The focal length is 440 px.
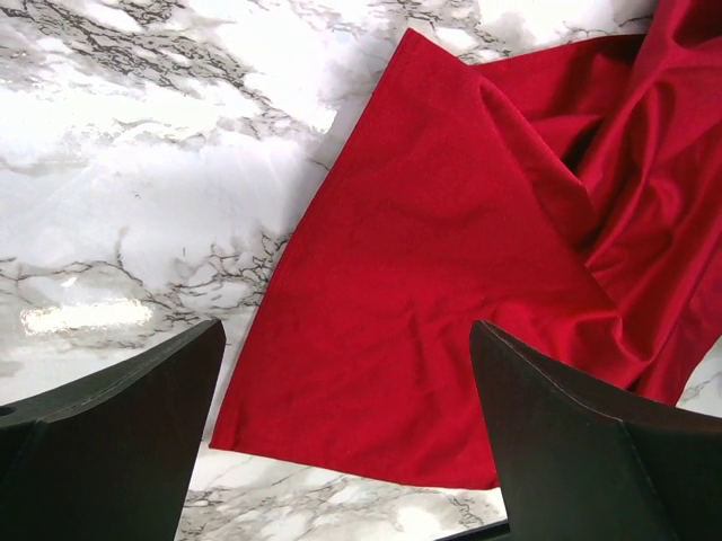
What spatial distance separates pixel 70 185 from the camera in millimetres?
188

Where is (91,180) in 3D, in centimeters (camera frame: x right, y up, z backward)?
(-11.8, 4.1, -19.0)

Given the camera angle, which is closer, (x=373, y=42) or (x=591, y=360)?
(x=373, y=42)

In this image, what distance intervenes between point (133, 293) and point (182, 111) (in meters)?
0.087

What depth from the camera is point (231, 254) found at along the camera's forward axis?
217 millimetres

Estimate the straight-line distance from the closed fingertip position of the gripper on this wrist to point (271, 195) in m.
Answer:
0.097

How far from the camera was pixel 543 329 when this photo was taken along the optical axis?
0.287 metres

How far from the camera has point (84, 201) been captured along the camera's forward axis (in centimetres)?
19.1

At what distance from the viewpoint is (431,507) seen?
0.983 ft

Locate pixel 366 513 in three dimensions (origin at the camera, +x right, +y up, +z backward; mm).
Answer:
(1, -153, -282)

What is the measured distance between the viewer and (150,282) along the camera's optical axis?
8.17 inches

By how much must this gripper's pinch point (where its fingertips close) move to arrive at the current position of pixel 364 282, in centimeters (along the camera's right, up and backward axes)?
(0.7, 1.5, -9.0)

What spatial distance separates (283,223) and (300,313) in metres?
0.048

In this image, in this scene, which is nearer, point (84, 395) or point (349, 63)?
point (84, 395)

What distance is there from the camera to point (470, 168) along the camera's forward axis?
235 millimetres

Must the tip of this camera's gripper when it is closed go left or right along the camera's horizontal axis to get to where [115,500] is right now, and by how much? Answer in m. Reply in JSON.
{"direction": "left", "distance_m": 0.043}

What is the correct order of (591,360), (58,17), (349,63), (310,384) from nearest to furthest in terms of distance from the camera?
(58,17), (349,63), (310,384), (591,360)

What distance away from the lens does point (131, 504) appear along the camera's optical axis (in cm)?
9.2

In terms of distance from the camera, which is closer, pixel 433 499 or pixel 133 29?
pixel 133 29

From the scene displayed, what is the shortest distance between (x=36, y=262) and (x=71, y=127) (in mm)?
60

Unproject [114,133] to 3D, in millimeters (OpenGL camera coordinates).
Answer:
(-108, 62, -189)

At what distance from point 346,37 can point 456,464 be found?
26.3 centimetres

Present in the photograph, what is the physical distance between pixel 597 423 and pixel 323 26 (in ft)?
0.667

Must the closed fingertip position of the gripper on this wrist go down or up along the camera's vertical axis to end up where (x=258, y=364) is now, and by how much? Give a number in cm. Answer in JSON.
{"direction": "down", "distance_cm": 2.8}

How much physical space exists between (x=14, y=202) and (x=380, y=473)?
0.238 meters

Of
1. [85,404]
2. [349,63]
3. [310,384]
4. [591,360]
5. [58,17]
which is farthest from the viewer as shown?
[591,360]

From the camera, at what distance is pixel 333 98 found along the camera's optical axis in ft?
0.705
